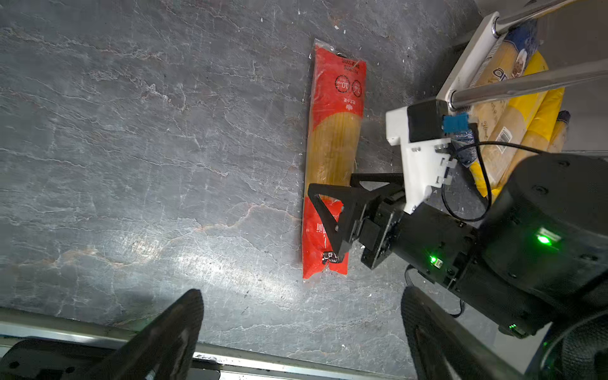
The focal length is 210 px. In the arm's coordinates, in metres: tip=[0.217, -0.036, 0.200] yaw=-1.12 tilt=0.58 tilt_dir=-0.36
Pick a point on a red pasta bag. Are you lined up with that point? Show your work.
Red pasta bag: at (338, 79)
Spot straight below the gripper: (235, 212)
Error right in the image ≈ 0.130 m
Error up in the image ≈ 0.158 m
Image right, in the arm's axes = (cos(yaw), sin(yaw)) = (cos(-1.12), sin(-1.12)) = (0.436, -0.900)
Image up, in the arm's axes = (-sin(yaw), cos(yaw)) = (0.900, 0.436)
Move = error right × image right + error up × image up = 0.130 × (0.436, -0.900) + 0.158 × (0.900, 0.436) = (0.199, -0.048) m
Target = tip + move = (0.217, -0.036) + (0.199, -0.048) = (0.416, -0.084) m
Distance to move = √(0.199² + (-0.048)²) = 0.205 m
Lined up (within 0.02 m)? 0.205 ≥ 0.02, so no
